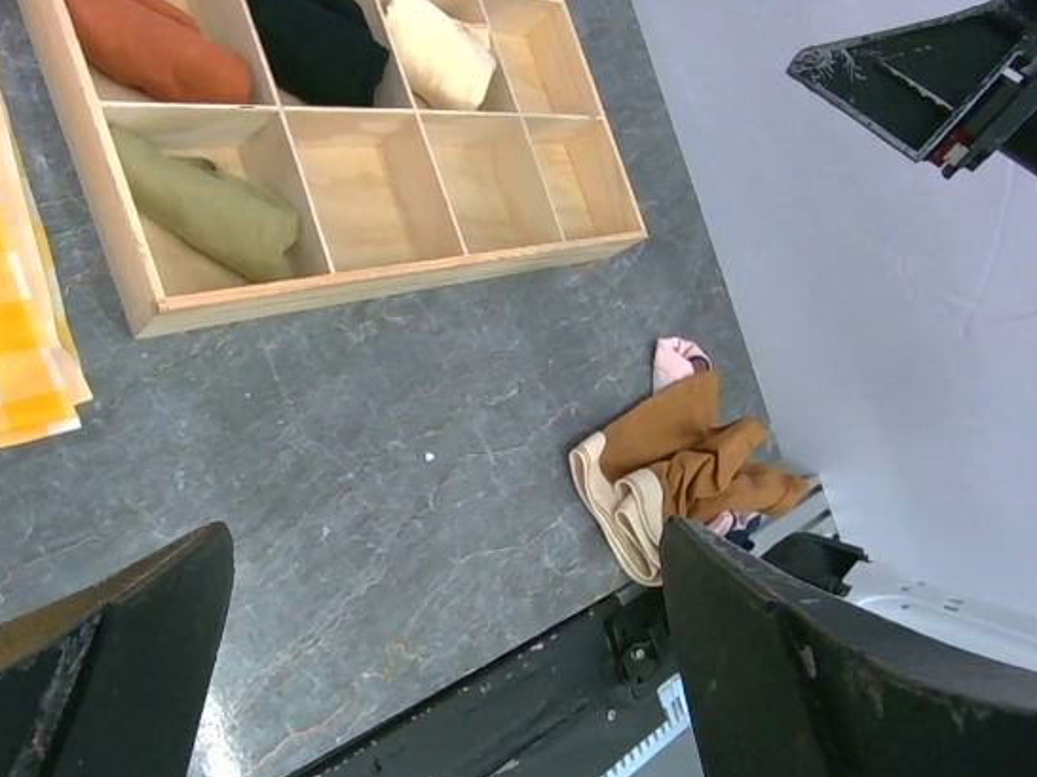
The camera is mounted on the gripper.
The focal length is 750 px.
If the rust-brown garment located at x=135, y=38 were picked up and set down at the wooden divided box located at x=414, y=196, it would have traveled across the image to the right.
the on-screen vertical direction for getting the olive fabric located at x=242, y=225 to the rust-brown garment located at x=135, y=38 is up
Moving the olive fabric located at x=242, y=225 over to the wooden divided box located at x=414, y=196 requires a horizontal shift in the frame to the right.
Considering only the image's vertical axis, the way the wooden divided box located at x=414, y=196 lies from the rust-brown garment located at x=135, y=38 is down.
